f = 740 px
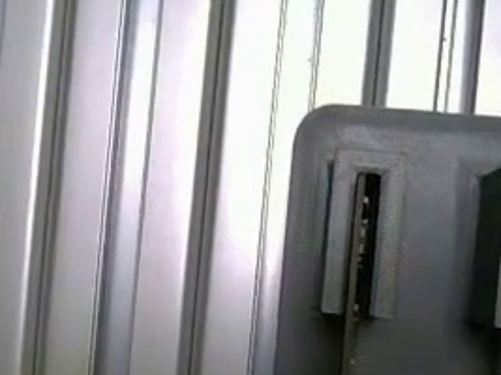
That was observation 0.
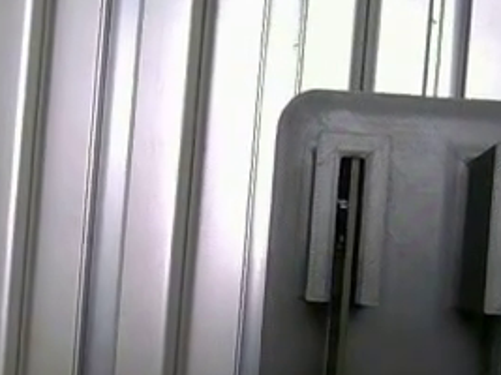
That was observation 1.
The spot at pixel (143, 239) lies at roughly 18.3 cm from the camera.
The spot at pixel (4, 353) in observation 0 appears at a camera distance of 18.4 cm.
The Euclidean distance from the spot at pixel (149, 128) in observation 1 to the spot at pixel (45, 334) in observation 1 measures 5.7 cm.
